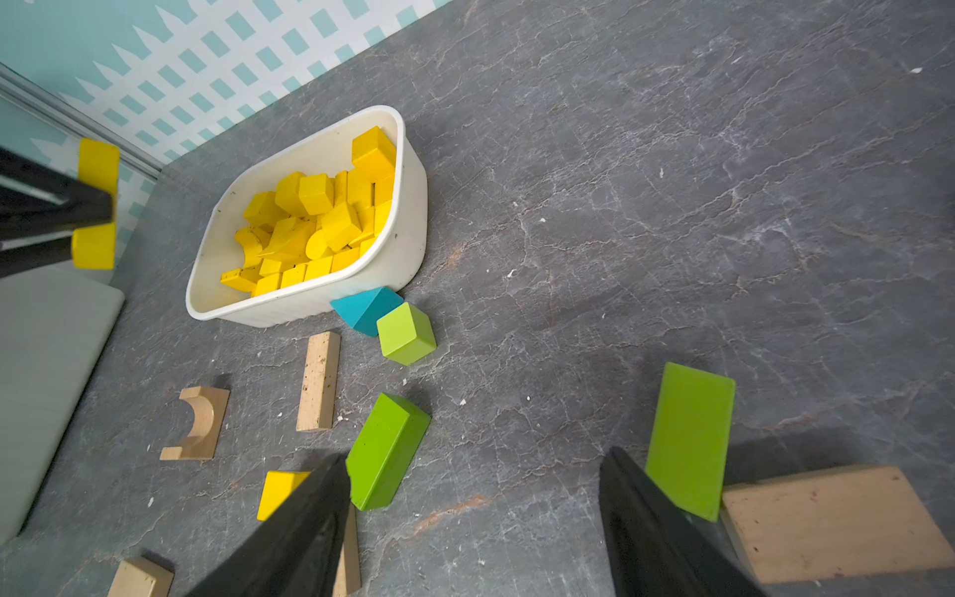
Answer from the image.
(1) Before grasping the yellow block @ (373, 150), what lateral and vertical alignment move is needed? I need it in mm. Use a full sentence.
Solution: Move 88 mm left and 57 mm up to align with the yellow block @ (373, 150).
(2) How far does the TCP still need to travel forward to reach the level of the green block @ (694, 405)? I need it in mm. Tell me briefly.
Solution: 57 mm along the approach axis.
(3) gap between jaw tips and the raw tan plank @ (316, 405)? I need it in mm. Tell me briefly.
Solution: Close to 217 mm.
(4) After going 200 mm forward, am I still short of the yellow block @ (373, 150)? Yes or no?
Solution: yes
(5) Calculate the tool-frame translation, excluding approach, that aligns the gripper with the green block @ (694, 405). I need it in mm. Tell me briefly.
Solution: Go 106 mm right and 29 mm down.
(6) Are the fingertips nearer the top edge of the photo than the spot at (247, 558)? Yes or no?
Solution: Yes.
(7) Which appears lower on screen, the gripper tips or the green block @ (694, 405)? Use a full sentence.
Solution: The gripper tips are lower in the picture.
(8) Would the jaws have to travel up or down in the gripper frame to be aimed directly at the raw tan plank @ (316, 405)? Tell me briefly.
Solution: Shift down.
